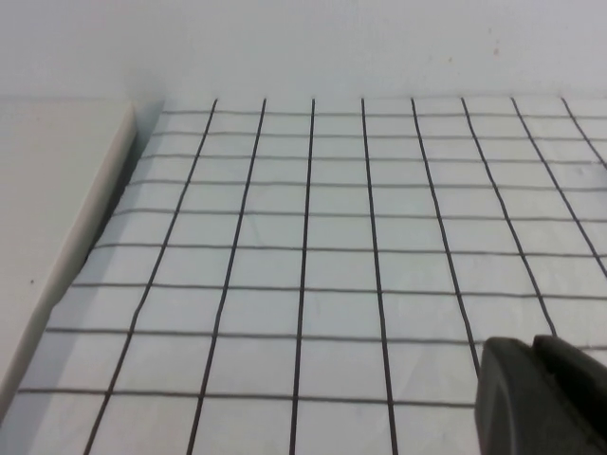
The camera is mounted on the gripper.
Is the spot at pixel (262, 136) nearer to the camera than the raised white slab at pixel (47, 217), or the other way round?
The raised white slab at pixel (47, 217) is in front.
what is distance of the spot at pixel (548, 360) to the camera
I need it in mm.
99 mm, roughly.
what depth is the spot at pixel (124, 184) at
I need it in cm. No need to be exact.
Roughly 53 cm.
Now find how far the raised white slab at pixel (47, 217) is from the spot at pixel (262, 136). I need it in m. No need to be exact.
Around 0.19 m, point to point.
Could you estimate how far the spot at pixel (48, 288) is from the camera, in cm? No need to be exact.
Around 37 cm.
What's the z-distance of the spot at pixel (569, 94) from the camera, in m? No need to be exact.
Looks like 0.57 m.
